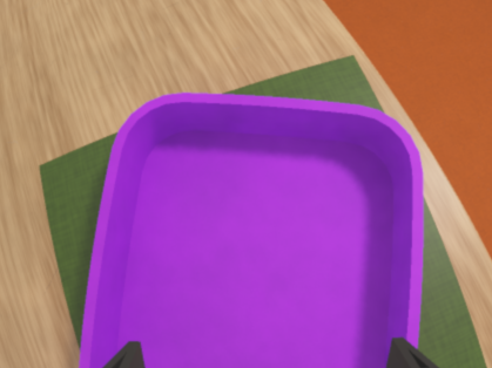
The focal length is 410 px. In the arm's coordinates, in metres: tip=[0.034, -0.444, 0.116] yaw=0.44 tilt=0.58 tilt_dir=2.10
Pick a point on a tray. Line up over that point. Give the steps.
Tray: at (258, 313)
Where the gripper would land: (272, 332)
Error right in the image ≈ -0.008 m
Error up in the image ≈ 0.011 m
Image right, in the arm's axes = (cos(yaw), sin(yaw)) = (cos(0.44), sin(0.44)) = (0.905, 0.426)
Image up, in the arm's axes = (-sin(yaw), cos(yaw)) = (-0.426, 0.905)
Move = error right × image right + error up × image up = -0.008 × (0.905, 0.426) + 0.011 × (-0.426, 0.905) = (-0.012, 0.007) m
New position = tip + move = (0.034, -0.444) + (-0.012, 0.007) = (0.022, -0.437) m
Length of the move = √((-0.012)² + 0.007²) = 0.014 m
Lined up before moving (within 0.02 m)? 0.014 < 0.02, so yes
